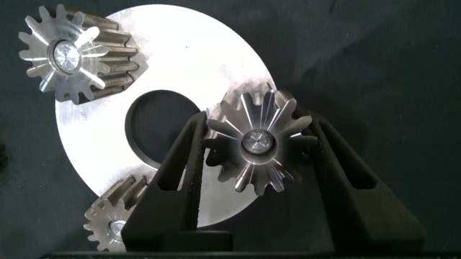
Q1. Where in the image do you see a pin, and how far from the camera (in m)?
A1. column 257, row 142, 0.10 m

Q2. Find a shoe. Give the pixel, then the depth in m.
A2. This image doesn't seem to have a shoe in it.

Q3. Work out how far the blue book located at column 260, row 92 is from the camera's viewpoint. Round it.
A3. I don't see the blue book anywhere in the frame.

